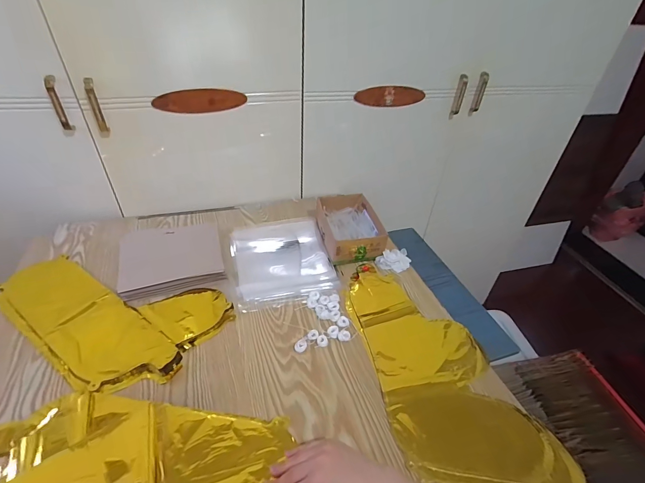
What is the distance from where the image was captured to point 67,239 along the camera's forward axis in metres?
0.776

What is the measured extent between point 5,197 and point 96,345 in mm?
583

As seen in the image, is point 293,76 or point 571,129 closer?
point 293,76

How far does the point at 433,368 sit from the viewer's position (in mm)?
579

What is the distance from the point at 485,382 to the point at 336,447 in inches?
11.85

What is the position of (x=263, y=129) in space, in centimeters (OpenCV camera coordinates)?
(-15.0, -28.8, 86.8)

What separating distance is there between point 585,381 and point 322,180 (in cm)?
98.4

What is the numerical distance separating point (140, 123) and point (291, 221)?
0.412m

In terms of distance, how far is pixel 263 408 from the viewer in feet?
1.665

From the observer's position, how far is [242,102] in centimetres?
77.9

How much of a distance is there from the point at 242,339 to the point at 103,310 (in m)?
0.267

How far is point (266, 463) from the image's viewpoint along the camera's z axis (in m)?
0.447

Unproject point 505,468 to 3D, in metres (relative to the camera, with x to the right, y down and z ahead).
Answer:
(0.266, 0.332, 0.485)

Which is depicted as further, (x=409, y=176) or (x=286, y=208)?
(x=409, y=176)

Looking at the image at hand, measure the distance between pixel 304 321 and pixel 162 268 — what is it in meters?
0.316

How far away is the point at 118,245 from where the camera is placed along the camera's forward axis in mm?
744

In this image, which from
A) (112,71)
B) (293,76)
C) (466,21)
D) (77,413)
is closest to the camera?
(77,413)

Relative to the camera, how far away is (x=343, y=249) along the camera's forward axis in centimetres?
74.0

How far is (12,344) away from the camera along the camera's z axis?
56.6cm

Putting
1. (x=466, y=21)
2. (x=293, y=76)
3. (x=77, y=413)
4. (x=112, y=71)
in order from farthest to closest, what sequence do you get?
(x=466, y=21) > (x=293, y=76) > (x=112, y=71) > (x=77, y=413)

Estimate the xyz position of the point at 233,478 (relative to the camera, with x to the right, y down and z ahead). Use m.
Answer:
(-0.114, 0.304, 0.431)

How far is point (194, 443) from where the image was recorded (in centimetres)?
45.8
